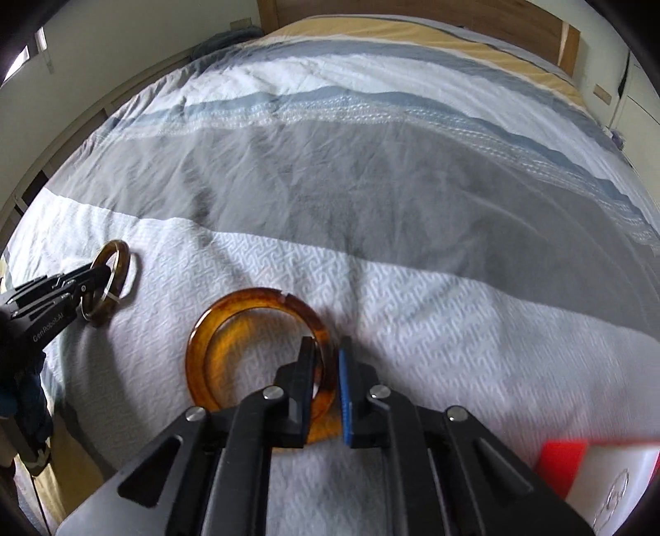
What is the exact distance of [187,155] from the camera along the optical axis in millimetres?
227

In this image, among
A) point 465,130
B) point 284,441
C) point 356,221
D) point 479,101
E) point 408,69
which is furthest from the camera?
point 408,69

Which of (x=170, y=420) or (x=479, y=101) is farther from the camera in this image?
(x=479, y=101)

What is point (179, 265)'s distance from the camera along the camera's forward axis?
0.146m

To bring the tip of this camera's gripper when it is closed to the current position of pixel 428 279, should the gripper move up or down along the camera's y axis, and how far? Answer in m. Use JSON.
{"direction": "up", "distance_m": 0.036}

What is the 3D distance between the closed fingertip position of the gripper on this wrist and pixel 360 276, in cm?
4.0

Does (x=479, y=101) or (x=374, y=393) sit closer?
(x=374, y=393)

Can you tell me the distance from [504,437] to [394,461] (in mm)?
84

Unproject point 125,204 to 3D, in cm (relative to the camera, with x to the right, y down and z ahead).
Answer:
(-21.5, -7.8, 19.9)

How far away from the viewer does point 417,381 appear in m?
0.103

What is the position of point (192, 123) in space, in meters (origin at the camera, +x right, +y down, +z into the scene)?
(-0.197, -0.226, 0.282)

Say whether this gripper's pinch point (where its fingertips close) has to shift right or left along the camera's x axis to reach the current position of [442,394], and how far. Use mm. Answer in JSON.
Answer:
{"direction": "right", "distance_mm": 52}

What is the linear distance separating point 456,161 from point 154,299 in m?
0.248

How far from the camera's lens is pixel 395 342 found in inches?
4.44

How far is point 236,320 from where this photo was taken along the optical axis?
0.407 ft

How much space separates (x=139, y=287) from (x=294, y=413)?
5.63 inches

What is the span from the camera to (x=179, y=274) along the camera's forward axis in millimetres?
142

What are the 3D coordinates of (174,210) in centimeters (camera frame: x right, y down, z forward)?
(-12.6, -5.5, 17.8)

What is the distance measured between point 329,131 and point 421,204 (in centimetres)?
12.0

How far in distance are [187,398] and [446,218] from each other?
181mm

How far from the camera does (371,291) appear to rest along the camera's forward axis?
12.6 cm

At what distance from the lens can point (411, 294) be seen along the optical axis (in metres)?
0.123

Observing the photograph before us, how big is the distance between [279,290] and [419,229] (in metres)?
0.088

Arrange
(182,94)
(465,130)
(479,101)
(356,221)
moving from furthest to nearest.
(182,94) > (479,101) > (465,130) > (356,221)

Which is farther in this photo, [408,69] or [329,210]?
[408,69]

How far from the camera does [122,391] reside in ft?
0.345

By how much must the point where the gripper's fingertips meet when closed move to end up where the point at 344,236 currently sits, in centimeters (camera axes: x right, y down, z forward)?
(0.9, -6.0, 1.4)
